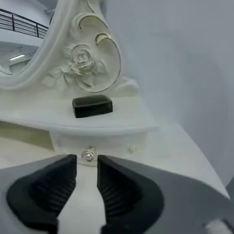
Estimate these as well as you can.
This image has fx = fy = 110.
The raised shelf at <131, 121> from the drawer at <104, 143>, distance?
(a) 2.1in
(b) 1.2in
a
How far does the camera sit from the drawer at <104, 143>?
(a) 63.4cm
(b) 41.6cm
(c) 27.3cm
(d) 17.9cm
d
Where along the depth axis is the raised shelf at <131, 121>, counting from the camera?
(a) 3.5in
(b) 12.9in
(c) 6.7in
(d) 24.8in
c
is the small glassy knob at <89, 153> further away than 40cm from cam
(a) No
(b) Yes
a
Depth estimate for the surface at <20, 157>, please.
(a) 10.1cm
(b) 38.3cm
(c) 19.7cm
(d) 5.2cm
c
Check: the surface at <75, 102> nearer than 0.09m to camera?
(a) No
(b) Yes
a
